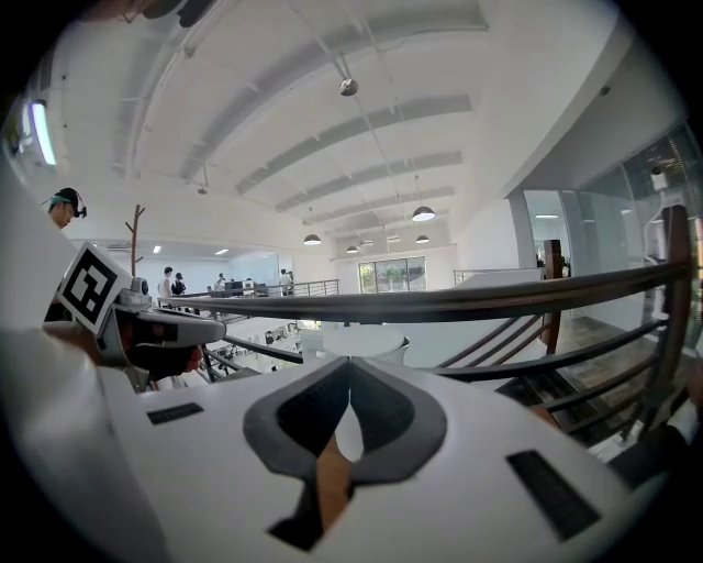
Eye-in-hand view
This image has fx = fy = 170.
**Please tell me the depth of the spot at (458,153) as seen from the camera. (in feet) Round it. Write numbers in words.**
Ten feet

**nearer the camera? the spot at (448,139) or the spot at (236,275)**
The spot at (448,139)

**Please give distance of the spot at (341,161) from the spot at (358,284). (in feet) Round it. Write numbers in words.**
Fourteen feet

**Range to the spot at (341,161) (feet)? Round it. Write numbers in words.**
Eleven feet

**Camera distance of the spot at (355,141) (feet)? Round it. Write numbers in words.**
Nine feet

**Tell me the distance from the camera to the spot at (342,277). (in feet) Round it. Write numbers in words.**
Twenty-one feet

